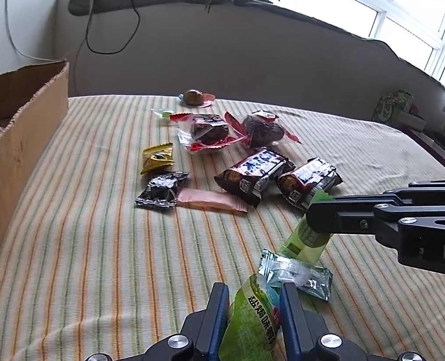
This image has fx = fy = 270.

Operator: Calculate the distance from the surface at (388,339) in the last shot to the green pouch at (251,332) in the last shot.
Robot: Around 3.8 inches, point to point.
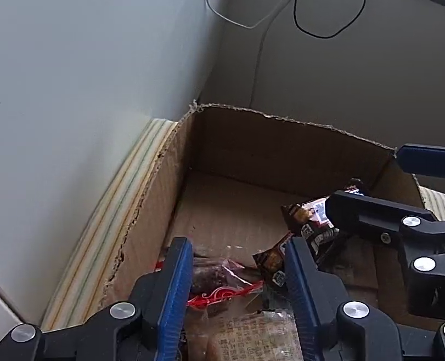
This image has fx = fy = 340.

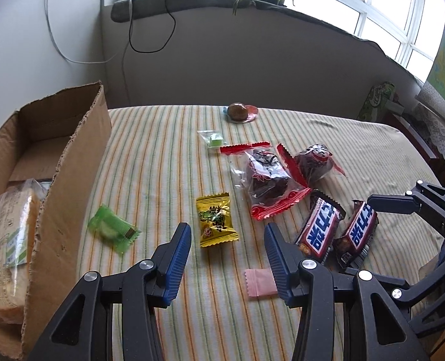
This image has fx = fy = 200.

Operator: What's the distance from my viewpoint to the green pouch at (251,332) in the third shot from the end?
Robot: About 3.4 inches.
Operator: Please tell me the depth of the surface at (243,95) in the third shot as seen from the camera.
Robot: I'd estimate 25.5 inches.
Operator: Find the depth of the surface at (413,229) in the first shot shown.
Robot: Roughly 3.3 inches from the viewpoint.
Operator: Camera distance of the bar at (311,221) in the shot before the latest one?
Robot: Estimated at 7.7 inches.
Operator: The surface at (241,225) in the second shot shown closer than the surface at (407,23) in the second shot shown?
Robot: Yes
